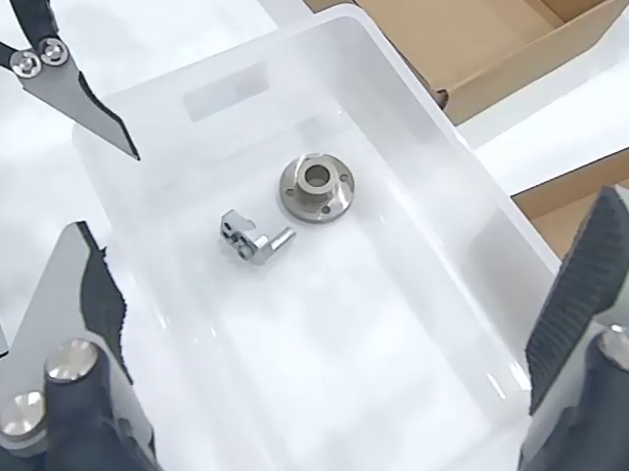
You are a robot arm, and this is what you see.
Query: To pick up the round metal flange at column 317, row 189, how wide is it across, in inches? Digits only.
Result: 2.2
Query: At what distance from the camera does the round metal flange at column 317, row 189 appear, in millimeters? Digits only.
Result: 351
